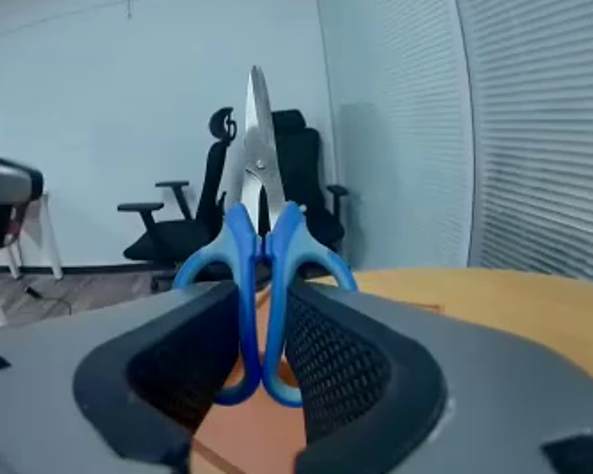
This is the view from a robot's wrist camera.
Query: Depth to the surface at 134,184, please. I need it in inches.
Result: 67.2in
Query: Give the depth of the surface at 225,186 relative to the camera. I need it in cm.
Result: 186.0cm
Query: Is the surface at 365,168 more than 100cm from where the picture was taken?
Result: Yes
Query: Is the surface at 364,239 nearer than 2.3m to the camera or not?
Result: Yes
